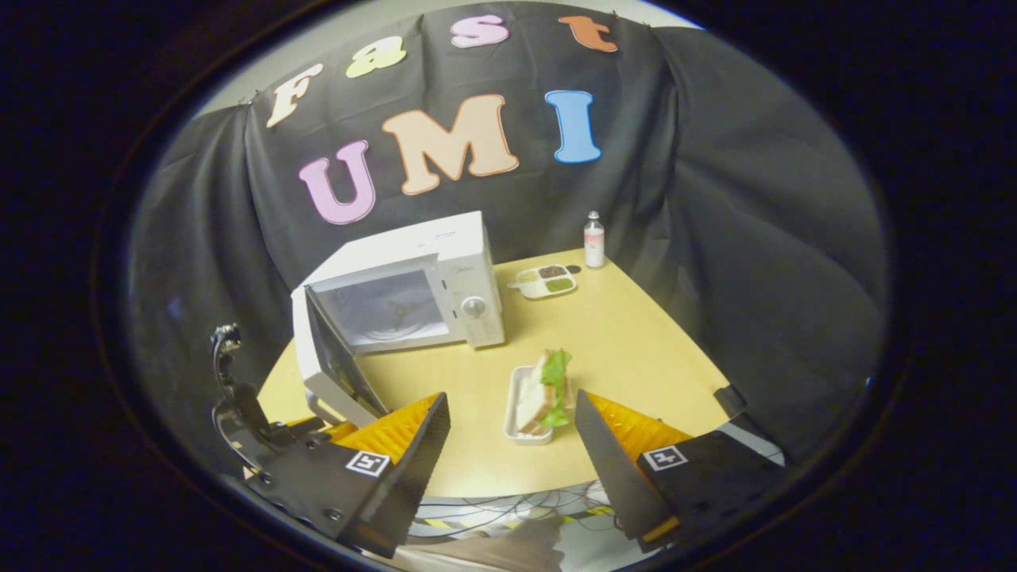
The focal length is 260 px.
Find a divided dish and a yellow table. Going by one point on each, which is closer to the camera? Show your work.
Divided dish: at (542, 280), depth ≈ 73.5 cm
Yellow table: at (636, 349), depth ≈ 46.3 cm
Comparison: 46.3 < 73.5
Closer to the camera: yellow table
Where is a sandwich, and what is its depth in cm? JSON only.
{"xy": [543, 388], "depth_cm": 30.6}
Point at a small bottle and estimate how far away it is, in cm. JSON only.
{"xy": [593, 240], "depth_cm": 71.1}
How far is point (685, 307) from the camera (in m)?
0.91
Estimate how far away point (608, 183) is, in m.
0.74
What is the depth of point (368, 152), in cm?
57.2
